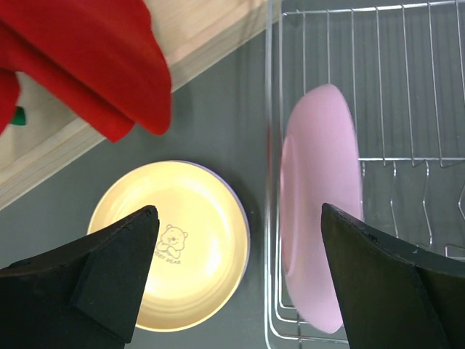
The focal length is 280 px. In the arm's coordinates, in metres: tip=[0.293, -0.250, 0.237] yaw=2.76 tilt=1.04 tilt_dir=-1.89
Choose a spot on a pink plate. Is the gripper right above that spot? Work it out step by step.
Pink plate: pixel (320, 170)
Where the gripper would land: (257, 218)
Error right in the picture ≈ 0.047 m
Error up in the picture ≈ 0.025 m
Picture right, in the arm's axes = (cos(yaw), sin(yaw)) = (cos(2.76), sin(2.76)) = (-0.928, 0.372)
Picture up, in the arm's axes = (-sin(yaw), cos(yaw)) = (-0.372, -0.928)
Move = error right × picture right + error up × picture up = 0.047 × (-0.928, 0.372) + 0.025 × (-0.372, -0.928) = (-0.053, -0.006) m
Target = tip + move = (0.293, -0.250) + (-0.053, -0.006) = (0.240, -0.256) m
Distance to move = √((-0.053)² + (-0.006)²) = 0.053 m
Lined up (within 0.02 m)? 0.053 ≥ 0.02, so no
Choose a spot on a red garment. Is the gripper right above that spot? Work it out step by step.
Red garment: pixel (92, 51)
Where the gripper would land: (257, 218)
Error right in the picture ≈ -0.101 m
Error up in the picture ≈ 0.110 m
Picture right, in the arm's axes = (cos(yaw), sin(yaw)) = (cos(2.76), sin(2.76)) = (-0.928, 0.372)
Picture up, in the arm's axes = (-sin(yaw), cos(yaw)) = (-0.372, -0.928)
Move = error right × picture right + error up × picture up = -0.101 × (-0.928, 0.372) + 0.110 × (-0.372, -0.928) = (0.053, -0.140) m
Target = tip + move = (0.293, -0.250) + (0.053, -0.140) = (0.346, -0.390) m
Distance to move = √(0.053² + (-0.140)²) = 0.150 m
Lined up (within 0.02 m)? 0.150 ≥ 0.02, so no
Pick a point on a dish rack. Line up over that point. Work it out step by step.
Dish rack: pixel (391, 54)
Where the gripper would land: (257, 218)
Error right in the picture ≈ 0.176 m
Error up in the picture ≈ 0.209 m
Picture right, in the arm's axes = (cos(yaw), sin(yaw)) = (cos(2.76), sin(2.76)) = (-0.928, 0.372)
Picture up, in the arm's axes = (-sin(yaw), cos(yaw)) = (-0.372, -0.928)
Move = error right × picture right + error up × picture up = 0.176 × (-0.928, 0.372) + 0.209 × (-0.372, -0.928) = (-0.241, -0.128) m
Target = tip + move = (0.293, -0.250) + (-0.241, -0.128) = (0.052, -0.378) m
Distance to move = √((-0.241)² + (-0.128)²) = 0.273 m
Lined up before the move (within 0.02 m)? 0.273 ≥ 0.02, so no
